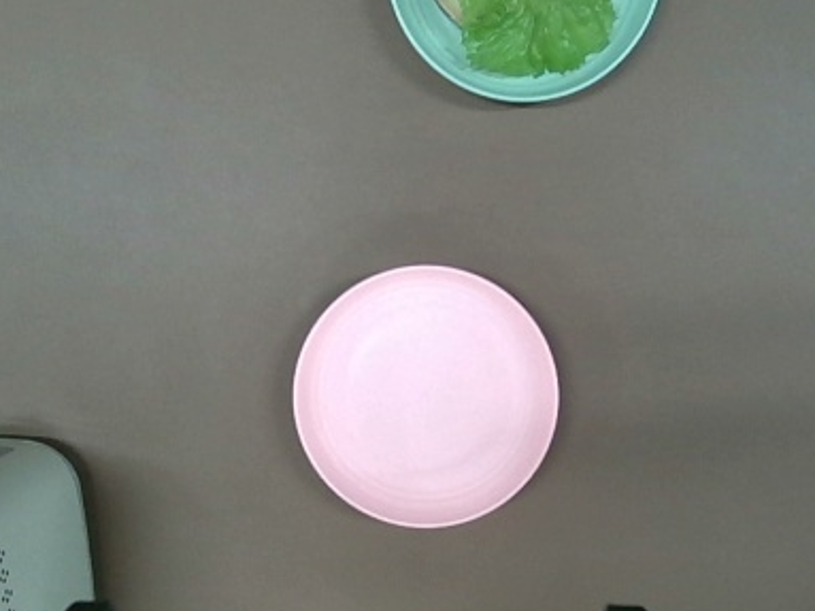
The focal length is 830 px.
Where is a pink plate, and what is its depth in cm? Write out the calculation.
Pixel: (426, 371)
Edge pixels: (294, 397), (558, 397)
Span in the image = 558 - 294 = 264 px
Actual span: about 20.1 cm
Depth = focal length * actual span / span in the image = 830 * 20.1 / 264 = 63.2 cm
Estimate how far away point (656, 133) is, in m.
0.620
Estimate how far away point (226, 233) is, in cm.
62.9
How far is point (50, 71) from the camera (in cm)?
61.4
